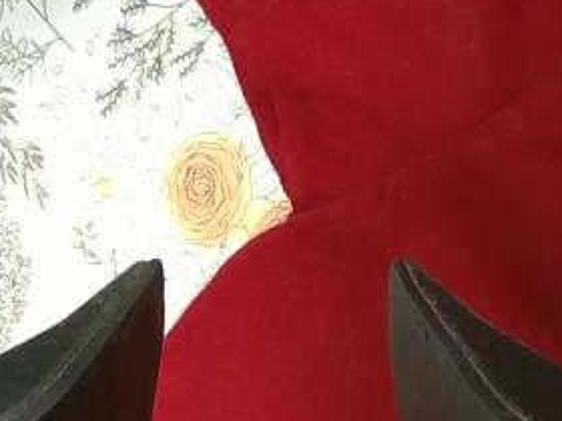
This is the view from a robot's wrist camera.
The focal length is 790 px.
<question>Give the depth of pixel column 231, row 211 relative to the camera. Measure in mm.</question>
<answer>265 mm</answer>
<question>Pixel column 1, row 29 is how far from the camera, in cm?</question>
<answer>34.7 cm</answer>
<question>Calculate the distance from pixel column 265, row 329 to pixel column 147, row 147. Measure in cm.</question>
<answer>8.6 cm</answer>
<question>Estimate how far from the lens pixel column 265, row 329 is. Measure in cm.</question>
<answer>24.8 cm</answer>
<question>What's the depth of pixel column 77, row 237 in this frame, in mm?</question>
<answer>311 mm</answer>
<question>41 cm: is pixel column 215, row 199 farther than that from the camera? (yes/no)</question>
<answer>no</answer>
